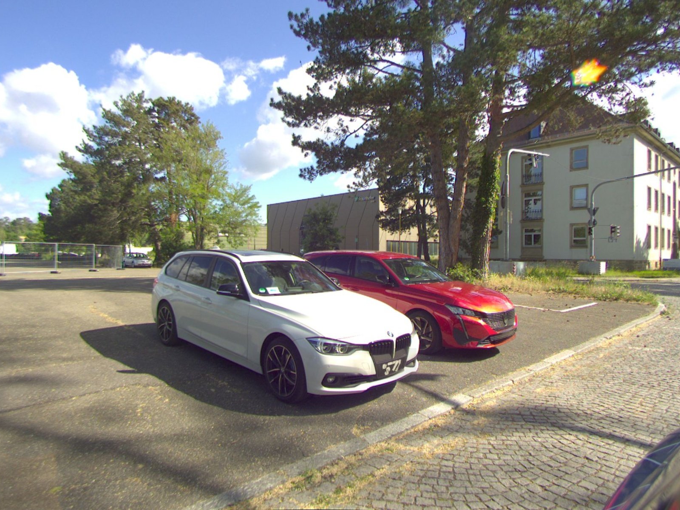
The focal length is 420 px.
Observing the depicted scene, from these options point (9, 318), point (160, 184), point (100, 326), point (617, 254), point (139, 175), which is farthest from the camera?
point (160, 184)

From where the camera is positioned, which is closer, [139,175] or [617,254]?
[617,254]

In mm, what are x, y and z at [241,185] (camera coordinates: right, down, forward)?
(-9921, -6722, 41715)

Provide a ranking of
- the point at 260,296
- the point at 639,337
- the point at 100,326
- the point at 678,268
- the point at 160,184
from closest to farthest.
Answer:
the point at 260,296
the point at 100,326
the point at 639,337
the point at 678,268
the point at 160,184

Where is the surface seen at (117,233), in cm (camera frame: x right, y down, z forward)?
(-2259, -204, 4148)

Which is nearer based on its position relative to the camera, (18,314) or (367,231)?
(18,314)

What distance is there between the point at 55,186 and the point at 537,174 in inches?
2698

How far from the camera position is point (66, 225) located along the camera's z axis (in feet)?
136

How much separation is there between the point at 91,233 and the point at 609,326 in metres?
42.0

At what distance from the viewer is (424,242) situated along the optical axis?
4865 centimetres

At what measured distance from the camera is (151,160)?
43.7 metres

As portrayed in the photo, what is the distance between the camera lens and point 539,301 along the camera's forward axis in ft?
42.2

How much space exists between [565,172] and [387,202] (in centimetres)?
1832

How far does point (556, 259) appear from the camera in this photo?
41.6 meters

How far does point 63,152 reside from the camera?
130ft

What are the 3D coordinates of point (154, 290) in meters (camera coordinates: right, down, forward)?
(-3.01, 0.56, 6.70)

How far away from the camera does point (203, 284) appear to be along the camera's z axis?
561cm

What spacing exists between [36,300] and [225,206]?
108 feet

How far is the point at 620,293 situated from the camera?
13787mm

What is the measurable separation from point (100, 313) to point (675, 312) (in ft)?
46.1

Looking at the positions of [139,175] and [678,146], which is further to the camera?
[678,146]

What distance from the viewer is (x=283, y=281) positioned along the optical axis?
6521 mm

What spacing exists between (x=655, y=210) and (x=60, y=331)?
48.7m
